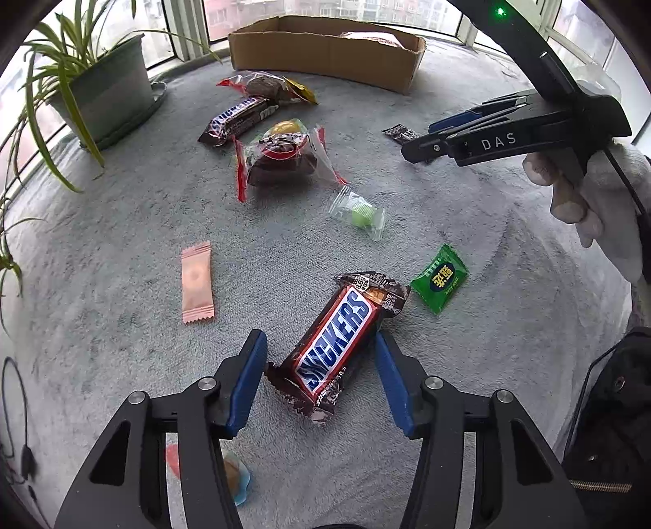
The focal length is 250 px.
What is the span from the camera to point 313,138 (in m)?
0.161

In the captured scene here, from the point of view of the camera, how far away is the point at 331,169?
0.517 feet

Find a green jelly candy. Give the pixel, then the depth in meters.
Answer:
(360, 212), 0.148 meters

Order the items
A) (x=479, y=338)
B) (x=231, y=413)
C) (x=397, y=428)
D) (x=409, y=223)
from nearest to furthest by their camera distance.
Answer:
1. (x=231, y=413)
2. (x=397, y=428)
3. (x=479, y=338)
4. (x=409, y=223)

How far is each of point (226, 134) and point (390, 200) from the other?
0.472 ft

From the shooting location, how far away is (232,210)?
0.527 ft

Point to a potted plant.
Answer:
(102, 90)

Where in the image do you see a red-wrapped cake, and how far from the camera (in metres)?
[281, 161], 0.145 metres

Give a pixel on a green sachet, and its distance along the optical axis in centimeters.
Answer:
(440, 279), 14.1 centimeters

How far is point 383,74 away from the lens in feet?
0.736

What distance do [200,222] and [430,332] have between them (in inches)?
6.45

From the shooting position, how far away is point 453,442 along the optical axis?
0.158 ft

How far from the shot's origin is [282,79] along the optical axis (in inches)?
7.04

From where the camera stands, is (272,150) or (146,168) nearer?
(272,150)

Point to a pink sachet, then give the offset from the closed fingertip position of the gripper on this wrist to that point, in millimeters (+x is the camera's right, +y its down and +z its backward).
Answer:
[197, 283], offset (-73, -27, -6)

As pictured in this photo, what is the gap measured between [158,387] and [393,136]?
10.36 inches

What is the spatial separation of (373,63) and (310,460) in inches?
14.28

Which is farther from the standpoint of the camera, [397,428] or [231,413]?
[397,428]

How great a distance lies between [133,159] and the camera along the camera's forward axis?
0.187 metres

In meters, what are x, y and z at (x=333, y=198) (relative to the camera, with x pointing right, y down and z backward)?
(0.009, -0.047, -0.161)

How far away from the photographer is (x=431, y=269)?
144 mm

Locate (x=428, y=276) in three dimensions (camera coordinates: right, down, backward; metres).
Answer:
(0.065, 0.004, -0.142)
